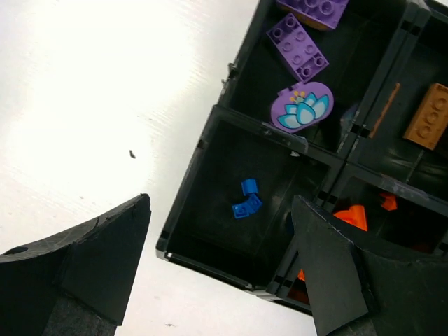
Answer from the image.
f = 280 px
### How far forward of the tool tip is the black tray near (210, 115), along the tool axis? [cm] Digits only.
9.4

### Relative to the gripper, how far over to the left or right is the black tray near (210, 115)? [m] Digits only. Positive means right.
-0.011

